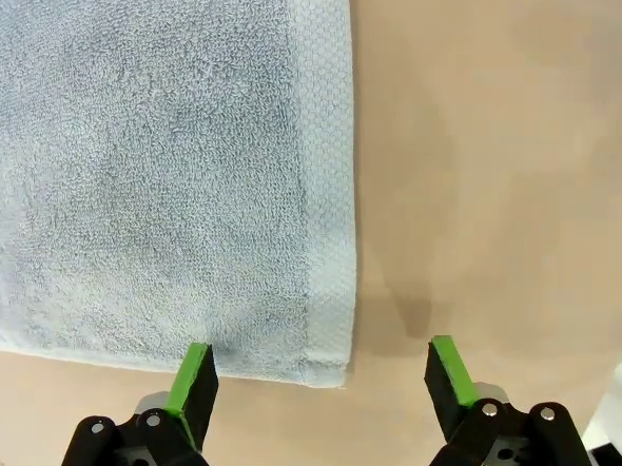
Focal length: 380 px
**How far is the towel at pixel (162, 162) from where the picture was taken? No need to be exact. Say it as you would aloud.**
five inches

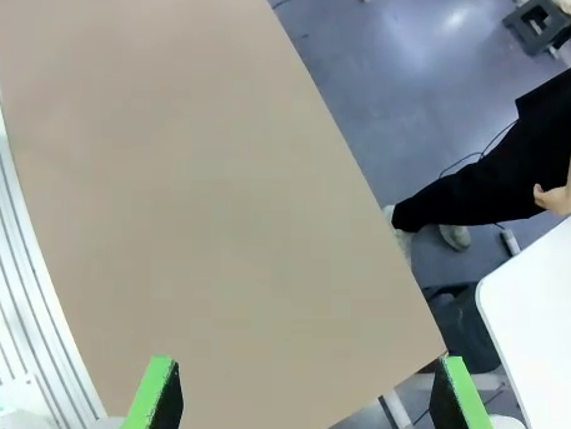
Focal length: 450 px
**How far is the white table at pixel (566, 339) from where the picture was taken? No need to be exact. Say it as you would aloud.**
thirty-seven inches

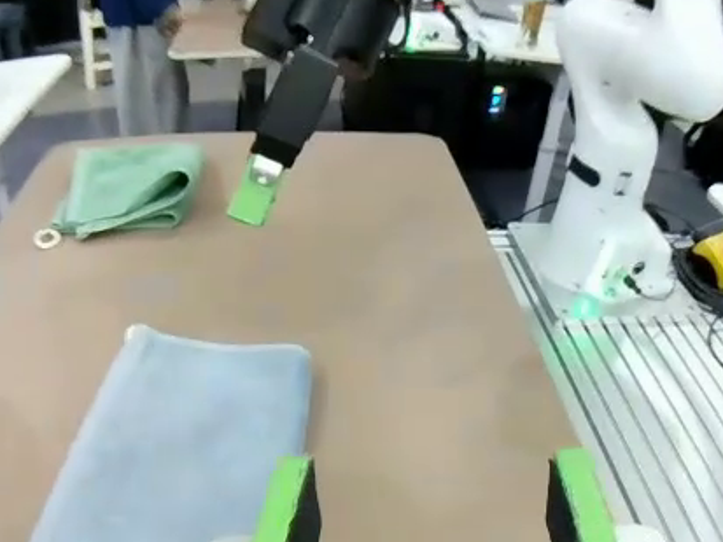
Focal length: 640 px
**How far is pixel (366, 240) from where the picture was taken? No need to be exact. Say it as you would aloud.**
twenty-eight inches

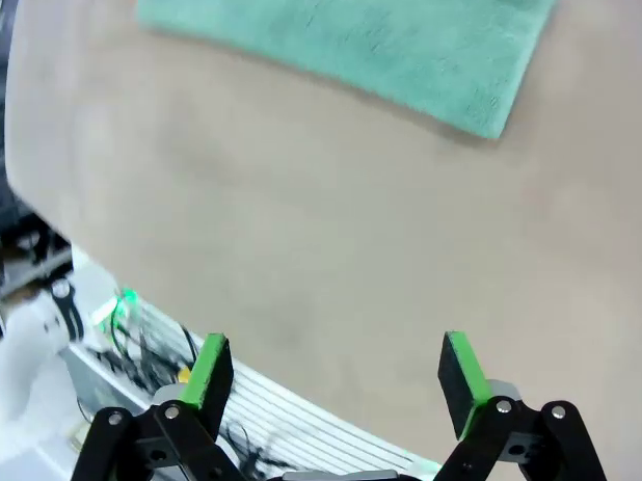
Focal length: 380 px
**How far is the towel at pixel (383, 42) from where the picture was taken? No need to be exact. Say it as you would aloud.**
ten inches

